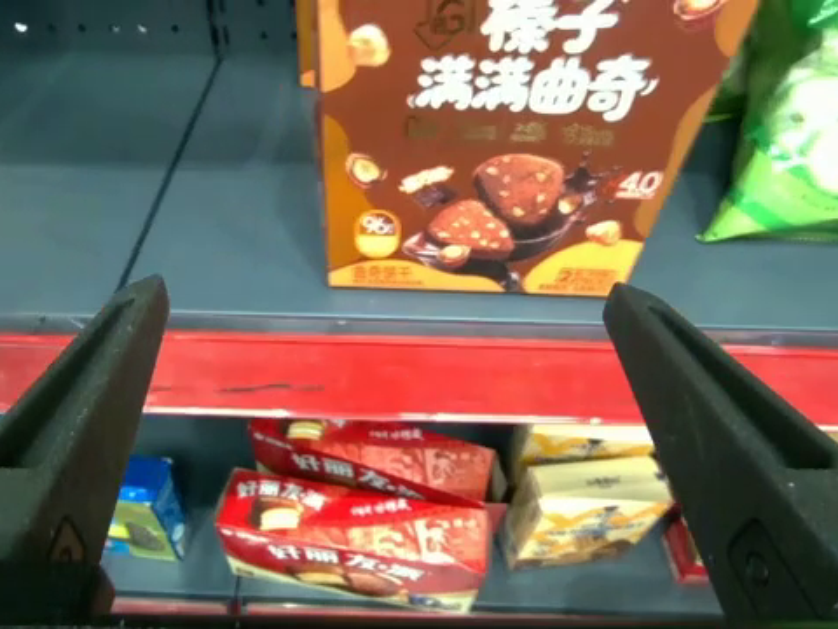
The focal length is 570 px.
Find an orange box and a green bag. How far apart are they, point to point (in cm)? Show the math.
Orange box: pixel (510, 130), depth ≈ 21.8 cm
Green bag: pixel (824, 121), depth ≈ 27.2 cm
Gap across the image ≈ 16.9 cm
Depth gap = 27.2 - 21.8 = 5.4 cm
Straight-line distance = √(gap across the image² + depth gap²) = √(16.9² + 5.4²) = 17.7 cm
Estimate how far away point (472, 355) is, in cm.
26.7
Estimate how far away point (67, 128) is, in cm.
38.3
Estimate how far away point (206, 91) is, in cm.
42.5
